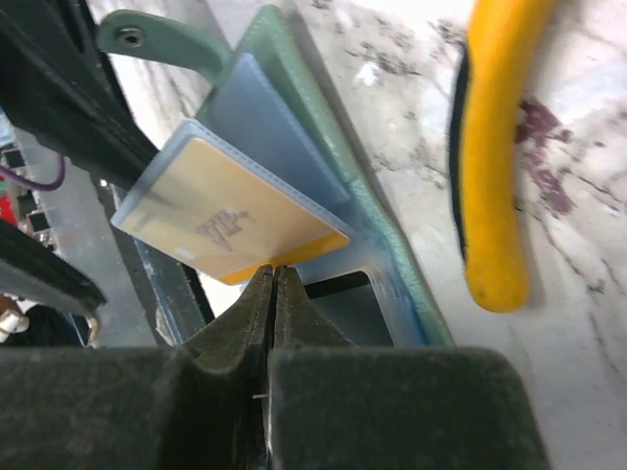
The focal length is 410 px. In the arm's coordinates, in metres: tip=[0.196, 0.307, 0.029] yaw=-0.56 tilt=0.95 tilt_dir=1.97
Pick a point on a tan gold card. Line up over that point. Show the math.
Tan gold card: pixel (215, 219)
Going straight down, the gripper lands at: (312, 262)
Offset right in the image ≈ -0.009 m
Offset up in the image ≈ 0.025 m
Image right, in the arm's axes = (cos(yaw), sin(yaw)) = (cos(-0.56), sin(-0.56)) = (0.847, -0.531)
Image up, in the arm's axes = (-sin(yaw), cos(yaw)) = (0.531, 0.847)
Move = offset right * image right + offset up * image up = -0.009 * (0.847, -0.531) + 0.025 * (0.531, 0.847) = (0.006, 0.026) m
Target = tip + move = (0.196, 0.307) + (0.006, 0.026) = (0.202, 0.333) m
Length of the move = sqrt(0.006^2 + 0.026^2) = 0.027 m
Lined up before moving (within 0.02 m)? 0.027 >= 0.02, so no
